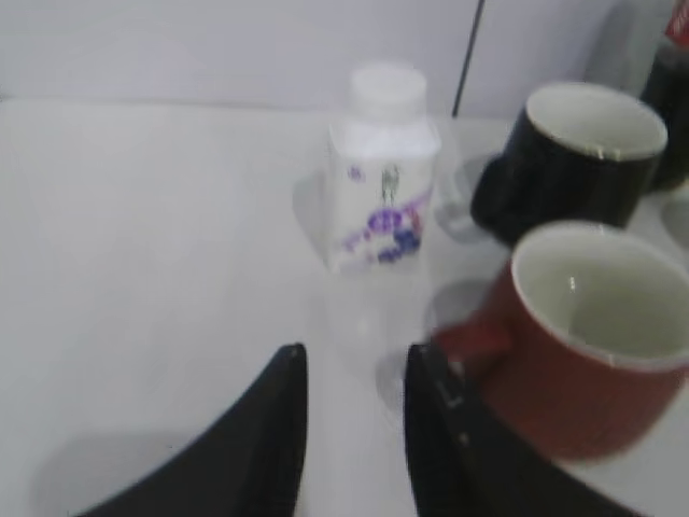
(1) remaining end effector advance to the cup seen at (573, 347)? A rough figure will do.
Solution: 7 cm
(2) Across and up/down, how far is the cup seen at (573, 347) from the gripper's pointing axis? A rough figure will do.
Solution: right: 8 cm, then down: 3 cm
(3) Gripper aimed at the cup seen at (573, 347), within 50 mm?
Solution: no
